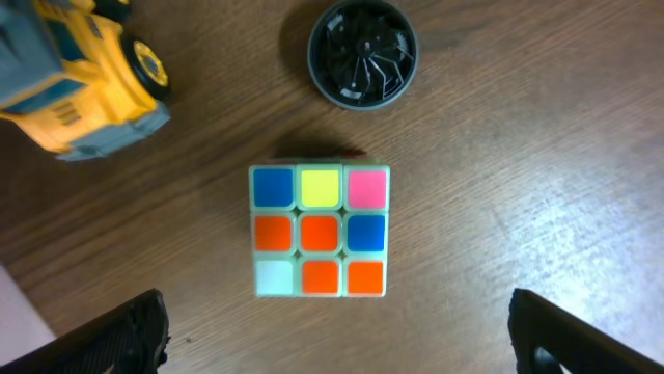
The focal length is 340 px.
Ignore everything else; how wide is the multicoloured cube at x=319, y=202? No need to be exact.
about 6 centimeters
